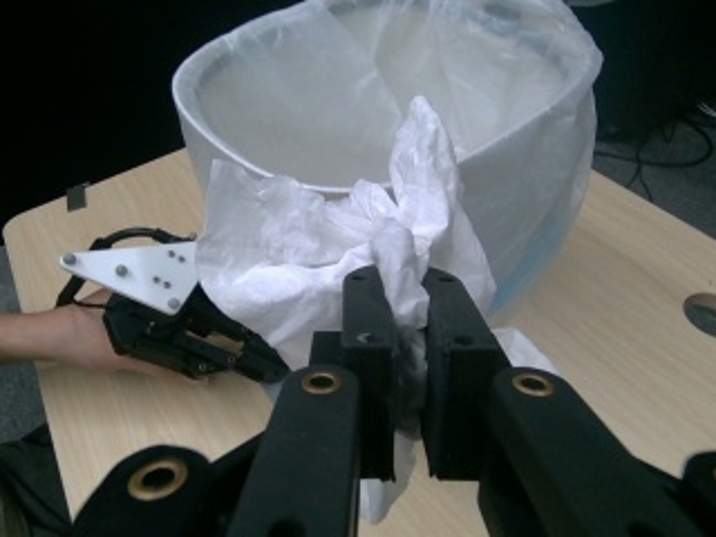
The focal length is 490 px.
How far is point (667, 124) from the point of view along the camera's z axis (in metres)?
1.77

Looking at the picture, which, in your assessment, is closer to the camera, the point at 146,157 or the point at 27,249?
the point at 27,249

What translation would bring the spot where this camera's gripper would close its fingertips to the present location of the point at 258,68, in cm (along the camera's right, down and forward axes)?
(-6.8, -12.9, 18.4)

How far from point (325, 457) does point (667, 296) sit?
476mm

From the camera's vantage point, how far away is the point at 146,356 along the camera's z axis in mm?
342

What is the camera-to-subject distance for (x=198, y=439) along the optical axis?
37.4cm

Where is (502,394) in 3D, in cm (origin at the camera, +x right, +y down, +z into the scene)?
(2.0, 1.7, 6.7)

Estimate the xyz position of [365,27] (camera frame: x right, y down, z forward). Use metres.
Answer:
(0.005, -0.162, 0.327)

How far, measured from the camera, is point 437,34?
1.066 feet

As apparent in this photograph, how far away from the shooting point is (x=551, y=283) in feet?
1.50

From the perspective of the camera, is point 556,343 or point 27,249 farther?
point 27,249

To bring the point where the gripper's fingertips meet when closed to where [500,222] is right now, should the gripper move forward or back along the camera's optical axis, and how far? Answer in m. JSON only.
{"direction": "forward", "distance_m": 0.109}

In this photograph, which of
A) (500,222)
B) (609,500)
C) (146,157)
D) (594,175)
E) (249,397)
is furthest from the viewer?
(146,157)

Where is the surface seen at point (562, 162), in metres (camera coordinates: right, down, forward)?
(0.095, -0.049, 0.227)

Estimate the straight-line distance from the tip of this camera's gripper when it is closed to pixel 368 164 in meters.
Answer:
0.26

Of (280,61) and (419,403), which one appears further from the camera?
(280,61)

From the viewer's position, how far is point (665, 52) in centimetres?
149.1

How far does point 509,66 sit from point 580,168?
0.09 meters

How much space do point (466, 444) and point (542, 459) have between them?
2.5cm

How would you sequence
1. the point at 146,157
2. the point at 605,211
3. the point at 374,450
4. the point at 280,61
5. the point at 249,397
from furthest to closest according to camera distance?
the point at 146,157, the point at 605,211, the point at 249,397, the point at 280,61, the point at 374,450

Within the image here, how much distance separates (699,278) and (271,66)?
418 millimetres

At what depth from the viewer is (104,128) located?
1.19m

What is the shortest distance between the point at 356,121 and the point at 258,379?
205 millimetres

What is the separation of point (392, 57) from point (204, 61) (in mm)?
134

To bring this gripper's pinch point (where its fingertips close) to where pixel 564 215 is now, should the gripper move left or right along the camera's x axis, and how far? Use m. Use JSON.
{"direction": "right", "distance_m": 0.104}

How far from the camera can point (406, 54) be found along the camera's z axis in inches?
13.49

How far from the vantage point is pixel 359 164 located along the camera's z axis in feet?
1.17
